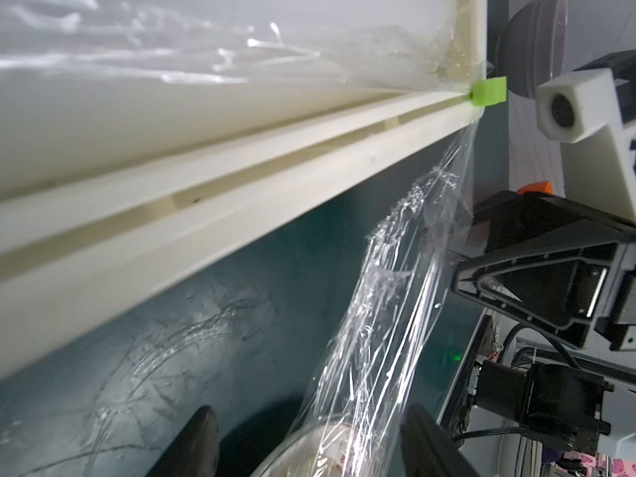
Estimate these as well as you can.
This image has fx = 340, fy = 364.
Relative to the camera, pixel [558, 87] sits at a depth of 176 millimeters.
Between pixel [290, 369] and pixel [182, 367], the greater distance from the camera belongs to pixel [290, 369].
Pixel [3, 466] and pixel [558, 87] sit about 269 millimeters from each other.
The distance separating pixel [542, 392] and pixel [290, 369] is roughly 387 millimeters.
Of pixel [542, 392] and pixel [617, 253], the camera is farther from pixel [542, 392].
